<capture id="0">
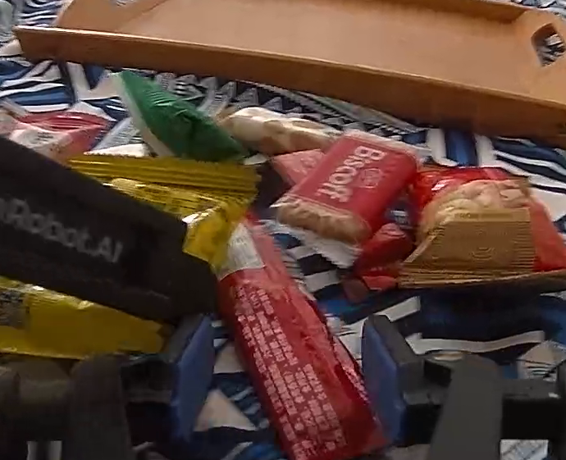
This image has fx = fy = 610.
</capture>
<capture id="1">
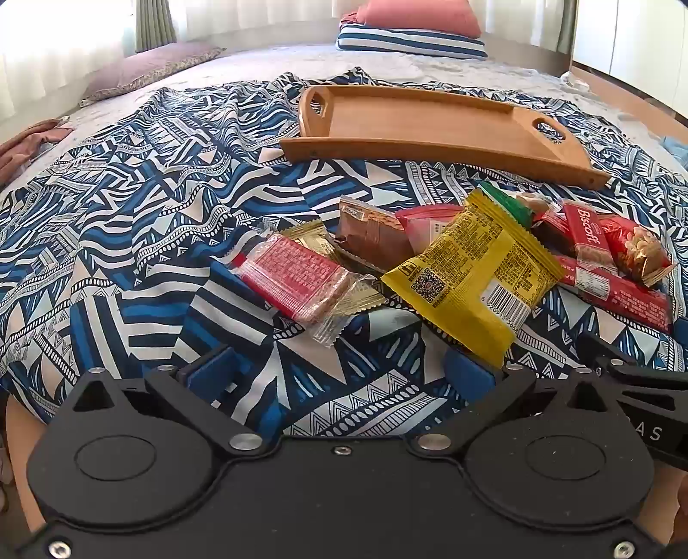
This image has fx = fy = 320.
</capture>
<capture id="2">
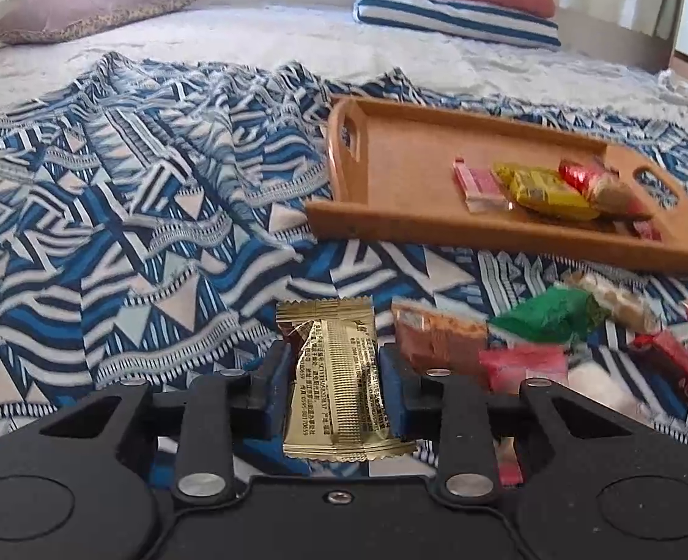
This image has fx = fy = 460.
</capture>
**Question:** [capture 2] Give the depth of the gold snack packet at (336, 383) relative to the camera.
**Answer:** 149 mm

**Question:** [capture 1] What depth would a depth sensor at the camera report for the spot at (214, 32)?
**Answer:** 1295 mm

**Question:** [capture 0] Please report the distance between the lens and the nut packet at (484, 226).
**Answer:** 186 mm

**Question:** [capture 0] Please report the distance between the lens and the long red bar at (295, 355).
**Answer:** 140 mm

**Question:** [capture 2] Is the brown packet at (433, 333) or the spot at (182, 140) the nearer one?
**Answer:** The brown packet at (433, 333)

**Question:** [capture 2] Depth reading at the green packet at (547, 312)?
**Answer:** 237 mm

